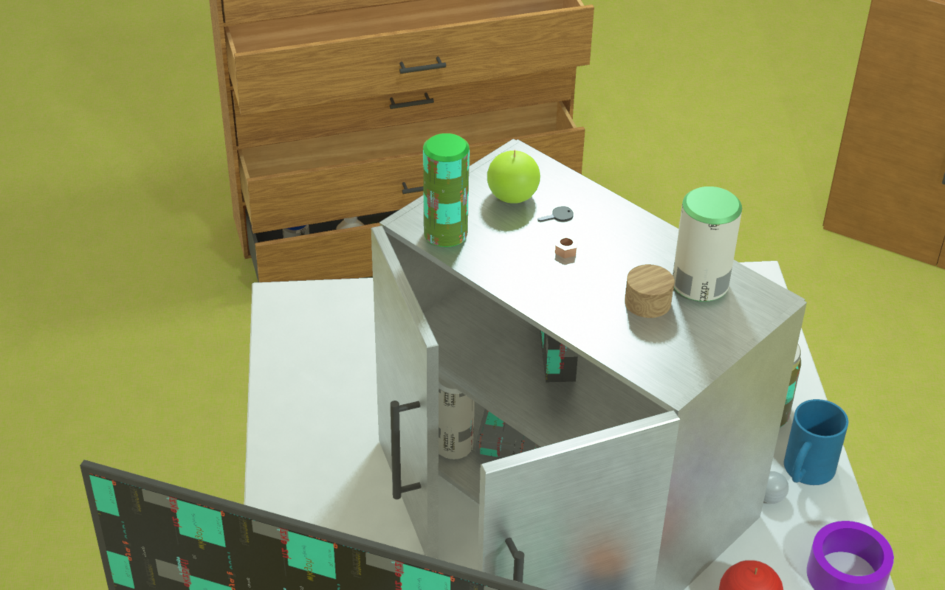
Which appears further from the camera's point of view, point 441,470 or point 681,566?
point 441,470

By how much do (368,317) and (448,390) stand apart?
0.35 meters

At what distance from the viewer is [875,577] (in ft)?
6.15

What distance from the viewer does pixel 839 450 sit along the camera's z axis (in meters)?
2.02

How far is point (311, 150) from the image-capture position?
353.8cm

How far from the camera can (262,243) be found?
342.7 centimetres

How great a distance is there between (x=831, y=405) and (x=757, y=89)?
230.5 cm

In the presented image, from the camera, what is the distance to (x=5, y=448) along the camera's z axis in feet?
10.38

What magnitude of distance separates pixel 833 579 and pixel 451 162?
27.58 inches

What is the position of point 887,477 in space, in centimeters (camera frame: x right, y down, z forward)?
(85.6, 37.7, 314.4)

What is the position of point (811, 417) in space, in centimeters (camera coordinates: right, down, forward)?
(45.6, 16.5, 205.6)

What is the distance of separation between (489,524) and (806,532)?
0.57 metres

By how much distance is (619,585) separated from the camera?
5.815 feet

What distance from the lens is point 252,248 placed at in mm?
3559

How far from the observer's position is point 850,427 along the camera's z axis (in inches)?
127.90

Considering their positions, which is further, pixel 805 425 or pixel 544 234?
pixel 805 425

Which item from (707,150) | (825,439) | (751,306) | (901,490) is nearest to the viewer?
(751,306)
